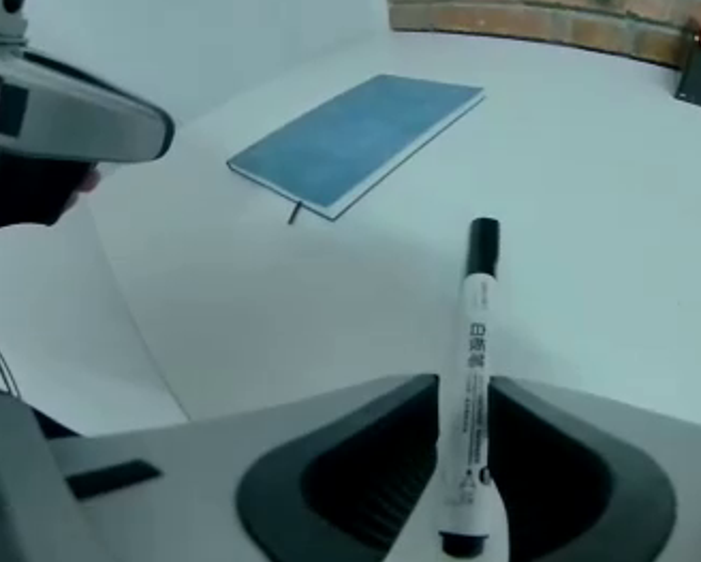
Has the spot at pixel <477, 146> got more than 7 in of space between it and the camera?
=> yes
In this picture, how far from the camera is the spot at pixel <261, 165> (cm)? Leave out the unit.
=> 28.0
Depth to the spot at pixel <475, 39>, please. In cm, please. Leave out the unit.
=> 42.0
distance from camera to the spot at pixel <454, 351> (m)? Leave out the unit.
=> 0.141
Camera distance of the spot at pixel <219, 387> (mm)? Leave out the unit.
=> 174
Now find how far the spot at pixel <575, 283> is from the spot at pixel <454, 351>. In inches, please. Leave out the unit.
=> 2.8
